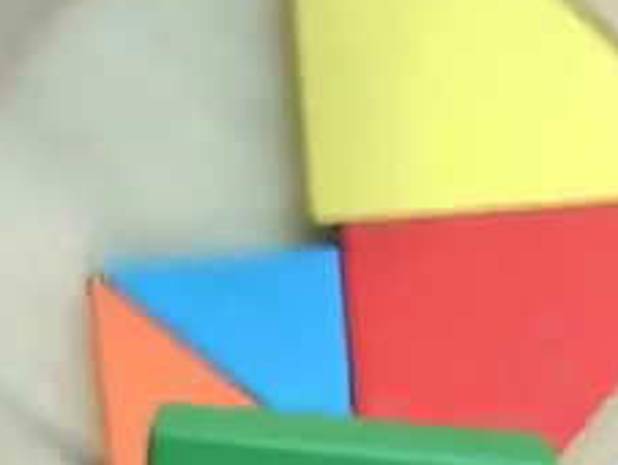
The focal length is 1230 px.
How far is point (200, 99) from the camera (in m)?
0.184
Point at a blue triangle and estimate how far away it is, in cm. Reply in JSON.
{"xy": [263, 315], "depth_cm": 18.0}
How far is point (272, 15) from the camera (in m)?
0.184
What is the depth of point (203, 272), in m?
0.179
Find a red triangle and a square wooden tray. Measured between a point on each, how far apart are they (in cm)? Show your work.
Red triangle: at (490, 321), depth ≈ 18.6 cm
Square wooden tray: at (88, 110), depth ≈ 18.2 cm
Offset in the image plane ≈ 6.7 cm
Depth offset = 18.6 - 18.2 = 0.4 cm
Total distance = √(offset in the image plane² + depth offset²) = √(6.7² + 0.4²) = 6.7 cm
